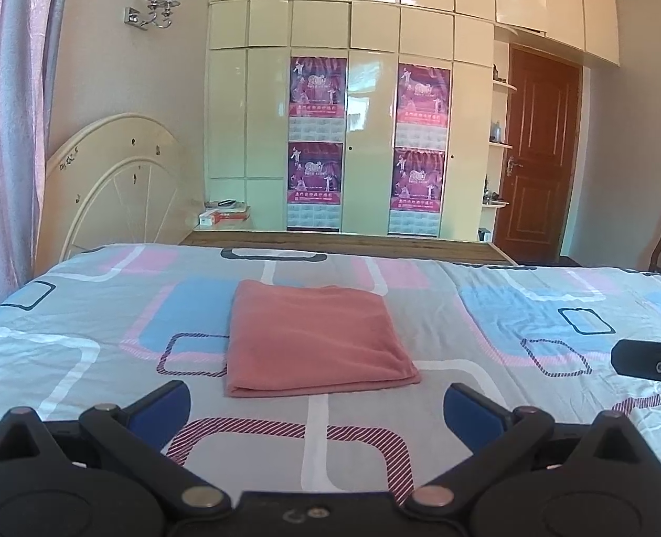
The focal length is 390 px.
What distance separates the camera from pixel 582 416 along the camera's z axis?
41.3 cm

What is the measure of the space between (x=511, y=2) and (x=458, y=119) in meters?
1.14

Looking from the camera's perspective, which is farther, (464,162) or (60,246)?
(464,162)

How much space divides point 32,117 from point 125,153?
75.1cm

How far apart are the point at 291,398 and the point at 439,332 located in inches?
11.23

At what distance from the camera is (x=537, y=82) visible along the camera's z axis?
2.91 m

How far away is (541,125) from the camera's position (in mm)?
3053

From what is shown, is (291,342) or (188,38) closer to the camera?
(291,342)

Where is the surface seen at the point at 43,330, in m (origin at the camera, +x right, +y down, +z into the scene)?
(-0.474, 0.095, 0.513)

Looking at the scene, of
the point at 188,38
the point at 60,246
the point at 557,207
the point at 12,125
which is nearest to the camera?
the point at 12,125

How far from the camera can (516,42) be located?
2691mm

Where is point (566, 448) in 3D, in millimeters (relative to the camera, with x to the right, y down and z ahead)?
(59, 43, 76)

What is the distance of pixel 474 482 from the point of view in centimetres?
6.2

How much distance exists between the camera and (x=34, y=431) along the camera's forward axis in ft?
0.21

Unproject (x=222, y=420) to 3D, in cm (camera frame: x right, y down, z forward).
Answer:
(-12.2, 17.0, 40.4)

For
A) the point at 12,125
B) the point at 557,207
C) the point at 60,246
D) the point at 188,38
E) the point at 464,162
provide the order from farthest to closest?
the point at 557,207
the point at 464,162
the point at 188,38
the point at 60,246
the point at 12,125

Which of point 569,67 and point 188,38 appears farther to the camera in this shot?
point 569,67

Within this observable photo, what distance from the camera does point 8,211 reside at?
2.101 ft

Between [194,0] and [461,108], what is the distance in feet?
6.57

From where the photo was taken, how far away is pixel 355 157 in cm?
270.8

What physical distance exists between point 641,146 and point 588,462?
3.48 meters

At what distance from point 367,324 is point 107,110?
1396 millimetres

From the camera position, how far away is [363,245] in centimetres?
234.8
